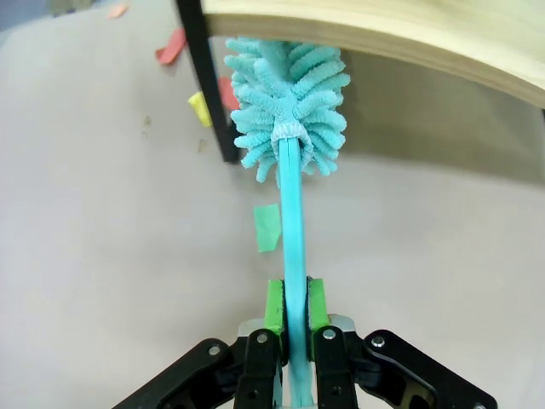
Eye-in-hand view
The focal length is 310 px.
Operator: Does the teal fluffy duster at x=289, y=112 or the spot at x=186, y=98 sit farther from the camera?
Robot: The spot at x=186, y=98
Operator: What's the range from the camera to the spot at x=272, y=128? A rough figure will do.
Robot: About 146 mm
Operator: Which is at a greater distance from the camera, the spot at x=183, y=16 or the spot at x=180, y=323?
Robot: The spot at x=180, y=323
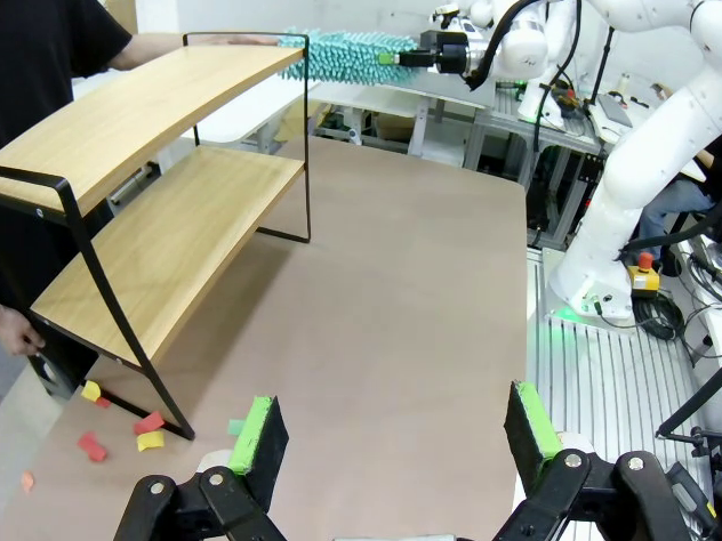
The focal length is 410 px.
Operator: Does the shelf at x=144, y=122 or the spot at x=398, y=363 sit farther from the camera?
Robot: The spot at x=398, y=363
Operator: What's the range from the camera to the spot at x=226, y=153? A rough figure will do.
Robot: About 636 mm
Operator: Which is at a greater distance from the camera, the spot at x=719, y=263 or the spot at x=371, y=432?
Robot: The spot at x=719, y=263
